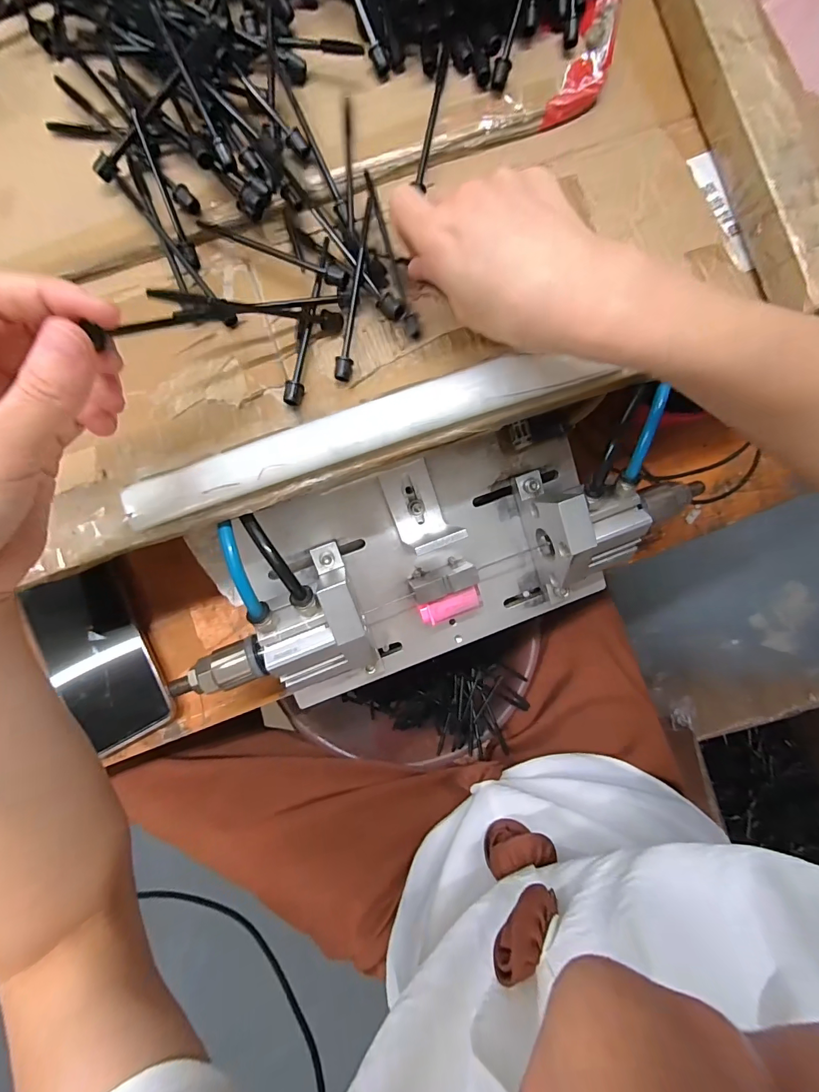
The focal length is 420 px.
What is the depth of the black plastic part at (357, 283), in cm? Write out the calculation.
Edge pixels: (367, 197), (344, 383)
Actual size ~ 10.9 cm
Apparent size = sqrt((367 - 344)**2 + (383 - 197)**2) = 187 px
Depth = focal length * actual size / apparent size = 420 * 10.9 / 187 = 24.5 cm
